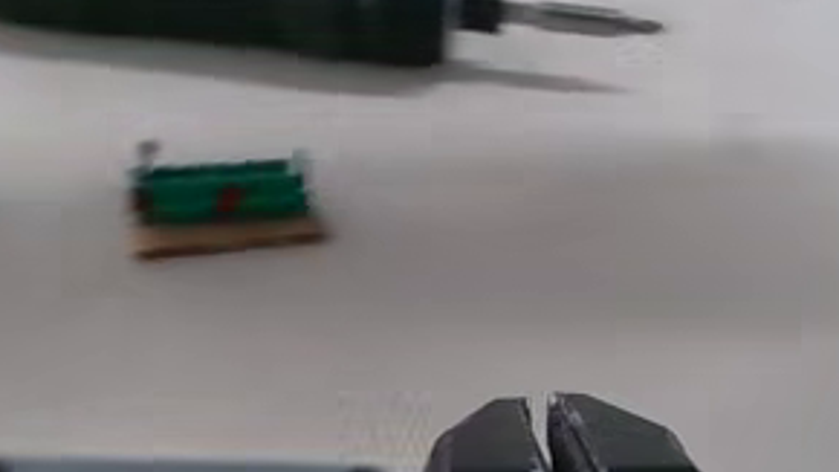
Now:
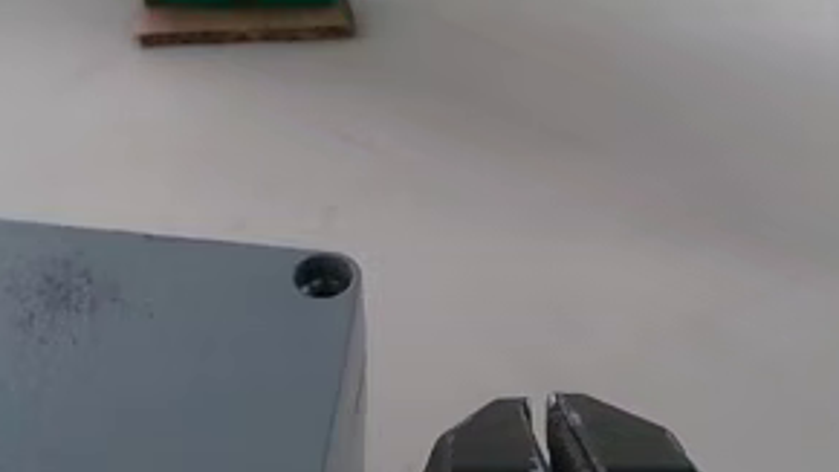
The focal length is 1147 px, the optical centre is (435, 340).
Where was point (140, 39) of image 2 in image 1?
[139, 254]
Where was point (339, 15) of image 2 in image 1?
[308, 224]
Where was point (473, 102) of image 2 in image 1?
[428, 295]
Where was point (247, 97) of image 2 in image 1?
[237, 304]
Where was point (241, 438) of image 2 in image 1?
out of view
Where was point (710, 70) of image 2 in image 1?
[621, 251]
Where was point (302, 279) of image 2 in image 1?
out of view
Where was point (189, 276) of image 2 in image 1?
out of view
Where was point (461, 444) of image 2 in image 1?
on the gripper
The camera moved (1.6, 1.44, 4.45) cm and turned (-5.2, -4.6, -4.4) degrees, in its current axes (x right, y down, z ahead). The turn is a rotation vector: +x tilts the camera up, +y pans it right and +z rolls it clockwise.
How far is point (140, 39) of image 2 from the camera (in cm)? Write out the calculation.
Same point in image 1: (139, 254)
Lens distortion: small
With the camera's turn undone = (139, 254) rotated by (5.2, 4.6, 4.4) degrees = (244, 132)
Disparity in x = 244 − 140 = 104 px
Pixels from centre = 244 − 435 = -191 px
Depth = (focal length × move right − pixels from centre × move ahead) / disparity = (1147 × 1.6 − (-191) × 4.45) / 104 = (1835.2 − (-849.95)) / 104 = 2685.15 / 104 = 25.8 cm
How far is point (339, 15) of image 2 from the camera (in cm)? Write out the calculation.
Same point in image 1: (308, 224)
Lens distortion: small
With the camera's turn undone = (308, 224) rotated by (5.2, 4.6, 4.4) degrees = (413, 113)
Disparity in y = 113 − 15 = 98 px
Pixels from centre = 113 − 340 = -227 px
Depth = (focal length × move down − pixels from centre × move ahead) / disparity = (1147 × 1.44 − (-227) × 4.45) / 98 = (1651.68 − (-1010.15)) / 98 = 2661.83 / 98 = 27.2 cm
